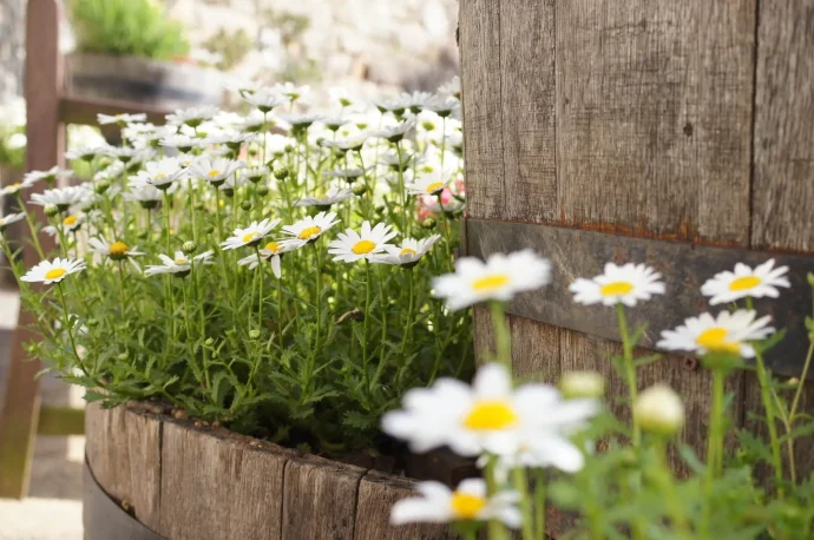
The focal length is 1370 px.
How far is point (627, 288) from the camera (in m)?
0.498
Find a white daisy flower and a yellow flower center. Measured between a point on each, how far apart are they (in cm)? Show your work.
White daisy flower: at (491, 417), depth ≈ 38.1 cm
Yellow flower center: at (491, 416), depth ≈ 38.2 cm
Difference in the image plane ≈ 0.0 cm
Depth difference = 38.2 − 38.1 = 0.1 cm
Total distance = √(difference in the image plane² + depth difference²) = √(0.0² + 0.1²) = 0.1 cm
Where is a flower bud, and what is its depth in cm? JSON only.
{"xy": [660, 410], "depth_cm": 37.1}
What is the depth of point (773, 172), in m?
0.569
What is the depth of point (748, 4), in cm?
56.2
